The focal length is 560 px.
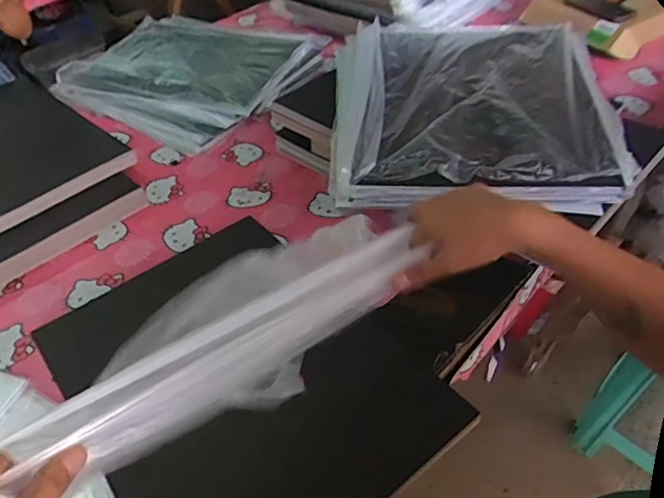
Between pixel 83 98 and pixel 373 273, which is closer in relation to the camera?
pixel 373 273

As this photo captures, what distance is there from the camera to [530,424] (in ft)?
5.780

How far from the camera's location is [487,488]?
159.3 cm

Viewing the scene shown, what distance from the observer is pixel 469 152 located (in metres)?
0.868

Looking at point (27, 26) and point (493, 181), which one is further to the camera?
point (27, 26)

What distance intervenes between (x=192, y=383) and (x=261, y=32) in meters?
1.440

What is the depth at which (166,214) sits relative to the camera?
1039 mm

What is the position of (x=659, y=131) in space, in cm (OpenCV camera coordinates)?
(61.8, -22.2, 105.0)

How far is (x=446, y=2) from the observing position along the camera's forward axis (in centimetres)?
154.1

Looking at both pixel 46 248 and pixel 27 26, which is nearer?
pixel 46 248

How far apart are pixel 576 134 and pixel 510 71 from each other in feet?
0.837

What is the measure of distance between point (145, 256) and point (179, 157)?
1.026 feet

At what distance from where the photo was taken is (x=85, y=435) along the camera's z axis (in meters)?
0.377

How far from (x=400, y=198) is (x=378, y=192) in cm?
3.5

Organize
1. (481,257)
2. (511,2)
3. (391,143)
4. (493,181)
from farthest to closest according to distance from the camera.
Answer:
(511,2)
(391,143)
(493,181)
(481,257)

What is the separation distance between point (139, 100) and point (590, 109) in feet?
3.215

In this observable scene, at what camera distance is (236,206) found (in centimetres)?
105.3

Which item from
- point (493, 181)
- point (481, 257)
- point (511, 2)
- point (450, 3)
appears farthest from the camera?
point (511, 2)

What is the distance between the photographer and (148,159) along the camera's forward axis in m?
1.176

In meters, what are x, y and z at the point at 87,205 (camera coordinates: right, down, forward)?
(-0.458, -0.082, 1.037)

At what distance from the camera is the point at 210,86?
133.9cm

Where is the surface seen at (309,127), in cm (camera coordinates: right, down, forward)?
(-4.2, -23.0, 104.5)

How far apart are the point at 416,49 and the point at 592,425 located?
3.715 feet
